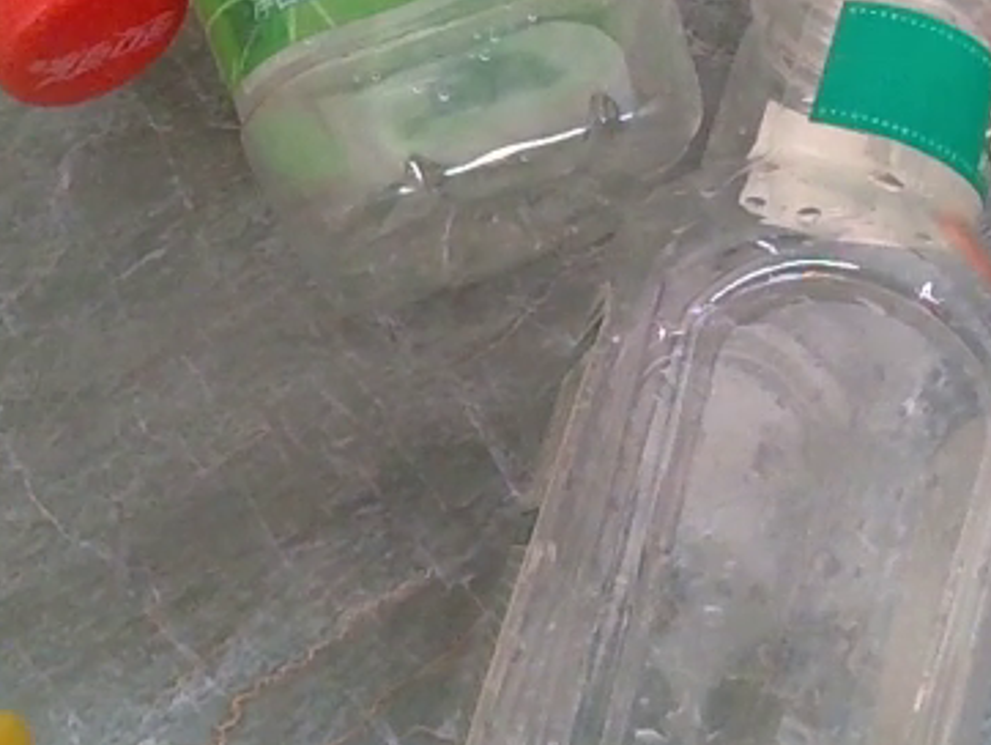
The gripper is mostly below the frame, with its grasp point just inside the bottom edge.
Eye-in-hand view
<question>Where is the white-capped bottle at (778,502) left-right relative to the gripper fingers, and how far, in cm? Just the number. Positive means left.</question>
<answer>-2.4</answer>
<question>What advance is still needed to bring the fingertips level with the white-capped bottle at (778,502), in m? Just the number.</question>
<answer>0.031</answer>
